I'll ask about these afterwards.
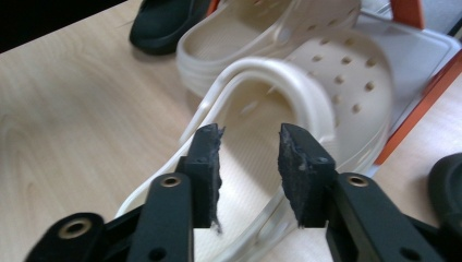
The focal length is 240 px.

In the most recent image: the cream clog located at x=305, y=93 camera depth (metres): 0.15
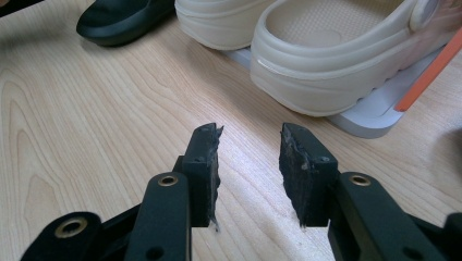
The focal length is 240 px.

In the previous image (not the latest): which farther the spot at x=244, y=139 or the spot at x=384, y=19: spot at x=384, y=19
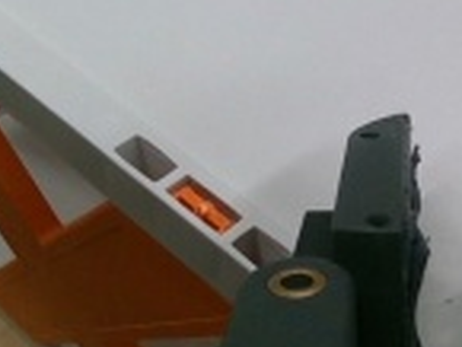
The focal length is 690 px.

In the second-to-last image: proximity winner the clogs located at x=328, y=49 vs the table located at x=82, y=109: clogs
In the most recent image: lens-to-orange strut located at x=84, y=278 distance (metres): 0.17
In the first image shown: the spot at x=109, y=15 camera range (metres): 0.40
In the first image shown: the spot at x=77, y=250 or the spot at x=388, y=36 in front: spot at x=77, y=250
